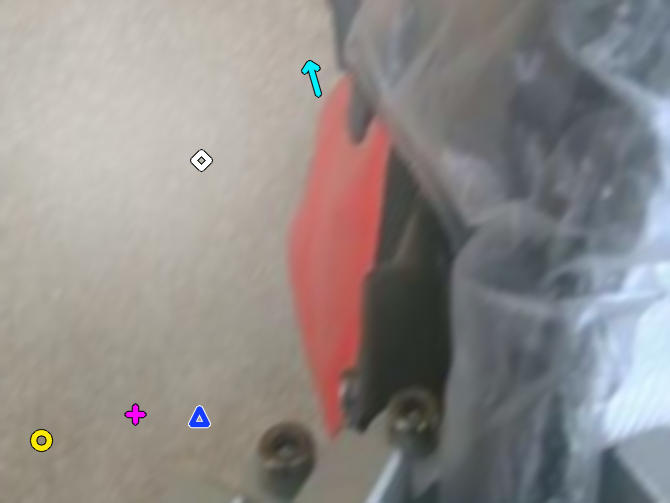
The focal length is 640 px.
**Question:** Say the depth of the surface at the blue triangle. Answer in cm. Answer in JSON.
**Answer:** {"answer_cm": 39.6}

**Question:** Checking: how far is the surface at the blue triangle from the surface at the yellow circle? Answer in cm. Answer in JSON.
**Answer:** {"answer_cm": 8.6}

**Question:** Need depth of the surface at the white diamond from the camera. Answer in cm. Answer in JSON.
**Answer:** {"answer_cm": 40.9}

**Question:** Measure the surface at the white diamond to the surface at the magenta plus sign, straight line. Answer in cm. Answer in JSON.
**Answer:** {"answer_cm": 12.1}

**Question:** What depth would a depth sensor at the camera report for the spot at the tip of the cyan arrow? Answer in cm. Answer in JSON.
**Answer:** {"answer_cm": 43.4}

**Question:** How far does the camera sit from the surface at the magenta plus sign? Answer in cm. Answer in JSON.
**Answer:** {"answer_cm": 38.5}

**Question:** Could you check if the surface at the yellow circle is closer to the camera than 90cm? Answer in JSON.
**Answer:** {"answer": true}

